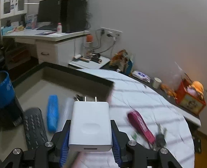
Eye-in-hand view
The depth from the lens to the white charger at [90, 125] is 3.8 in.
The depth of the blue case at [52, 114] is 8.3 in.
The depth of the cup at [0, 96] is 4.7 in.
